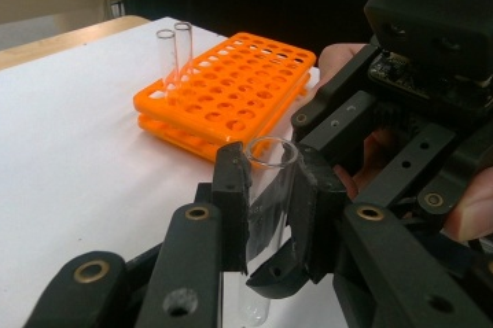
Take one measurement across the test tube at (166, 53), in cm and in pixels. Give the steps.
Physical size ~ 5.6 cm
Edges: (165, 29), (170, 90)
Size in pixels = sqrt((170 - 165)**2 + (90 - 29)**2) = 61 px
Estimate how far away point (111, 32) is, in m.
0.560
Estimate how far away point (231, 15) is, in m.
1.215
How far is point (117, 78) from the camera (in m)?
0.403
